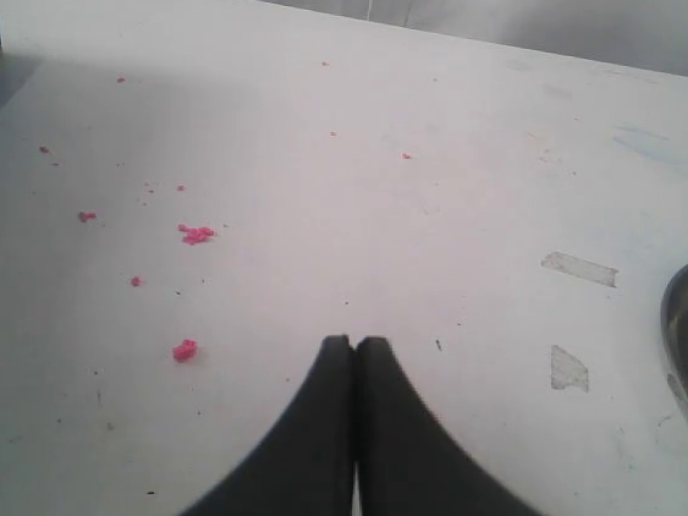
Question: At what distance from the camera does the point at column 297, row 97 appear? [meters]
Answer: 0.516 m

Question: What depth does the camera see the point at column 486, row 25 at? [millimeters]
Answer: 741 mm

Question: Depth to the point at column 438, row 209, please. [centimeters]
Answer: 42.7 cm

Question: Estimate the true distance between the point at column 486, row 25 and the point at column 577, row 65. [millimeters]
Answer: 124 mm

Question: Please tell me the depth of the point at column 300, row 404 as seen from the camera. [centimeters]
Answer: 9.1 cm

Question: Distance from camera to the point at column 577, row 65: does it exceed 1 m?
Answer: no

